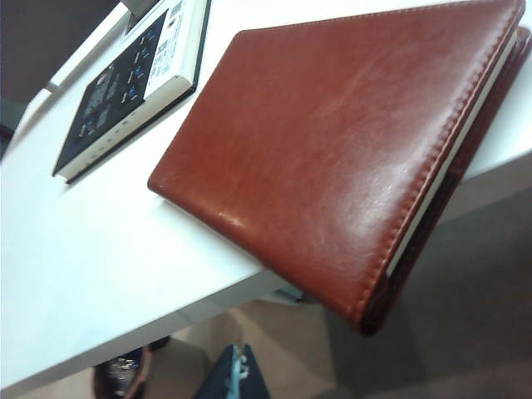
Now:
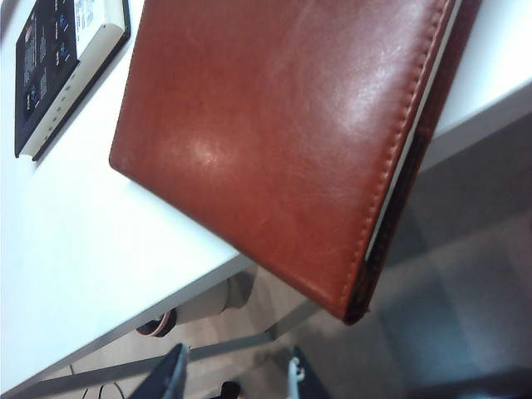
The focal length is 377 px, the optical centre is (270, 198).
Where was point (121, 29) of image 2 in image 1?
[189, 83]
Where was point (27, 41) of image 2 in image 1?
[98, 84]
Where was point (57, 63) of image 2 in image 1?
[123, 101]
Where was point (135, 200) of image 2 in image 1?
[159, 222]
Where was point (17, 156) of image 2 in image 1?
[53, 175]
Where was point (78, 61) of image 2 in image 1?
[143, 101]
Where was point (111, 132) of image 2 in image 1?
[154, 163]
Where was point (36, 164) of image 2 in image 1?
[69, 186]
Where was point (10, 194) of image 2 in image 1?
[30, 213]
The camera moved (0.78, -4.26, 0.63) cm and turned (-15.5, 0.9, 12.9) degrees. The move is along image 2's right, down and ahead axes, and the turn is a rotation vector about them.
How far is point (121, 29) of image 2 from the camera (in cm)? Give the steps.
Same point in image 1: (189, 83)
Lens distortion: small
Without the rotation = (189, 83) rotated by (15.5, -0.9, -12.9) degrees = (133, -16)
Shift in y = -16 - 29 = -45 px
Pixels from centre = -16 - 198 = -214 px
Depth = (focal length · move down - pixels from centre · move ahead) / shift = (377 · (-4.26) - (-214) · 0.63) / (-45) = (-1606.02 - (-134.82)) / (-45) = -1471.2 / (-45) = 32.7 cm
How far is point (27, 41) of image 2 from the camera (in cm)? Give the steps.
Same point in image 1: (98, 84)
Lens distortion: small
Without the rotation = (98, 84) rotated by (15.5, -0.9, -12.9) degrees = (34, 9)
Shift in y = 9 - 41 = -32 px
Pixels from centre = 9 - 198 = -189 px
Depth = (focal length · move down - pixels from centre · move ahead) / shift = (377 · (-4.26) - (-189) · 0.63) / (-32) = (-1606.02 - (-119.07)) / (-32) = -1486.95 / (-32) = 46.5 cm
